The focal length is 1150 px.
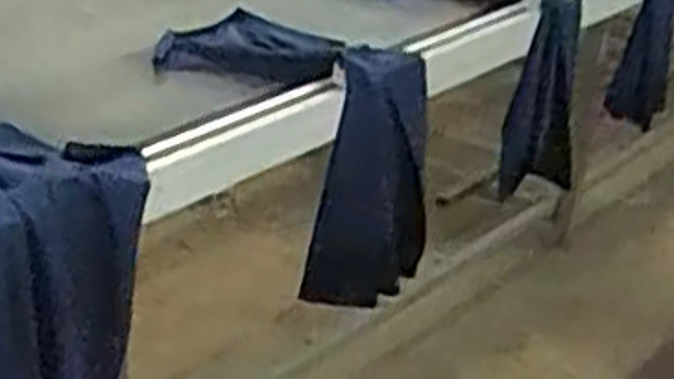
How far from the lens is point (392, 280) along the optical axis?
161.5 centimetres

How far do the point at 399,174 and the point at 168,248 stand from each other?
1.19 metres

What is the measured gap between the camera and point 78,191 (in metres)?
1.22

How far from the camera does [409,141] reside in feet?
5.03

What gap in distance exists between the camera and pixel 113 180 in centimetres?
123.7

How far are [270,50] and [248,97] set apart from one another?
0.08m

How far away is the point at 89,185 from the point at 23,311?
6.00 inches

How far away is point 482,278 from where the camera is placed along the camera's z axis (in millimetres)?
2708

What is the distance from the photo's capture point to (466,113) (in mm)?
2715

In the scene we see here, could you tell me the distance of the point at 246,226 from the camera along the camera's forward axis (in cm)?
257.1

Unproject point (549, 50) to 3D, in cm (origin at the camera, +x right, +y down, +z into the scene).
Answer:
(40.5, -26.4, 225.6)

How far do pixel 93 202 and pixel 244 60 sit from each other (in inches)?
22.68

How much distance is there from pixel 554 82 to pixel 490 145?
41.2 cm

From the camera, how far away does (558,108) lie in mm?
2433

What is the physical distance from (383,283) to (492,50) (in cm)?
68.2

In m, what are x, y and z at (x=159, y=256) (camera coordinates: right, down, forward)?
(-0.406, 0.152, 2.621)

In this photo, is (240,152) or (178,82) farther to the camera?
(178,82)

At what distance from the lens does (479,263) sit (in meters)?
2.74

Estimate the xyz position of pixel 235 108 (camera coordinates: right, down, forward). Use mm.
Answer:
(-148, -117, 1674)
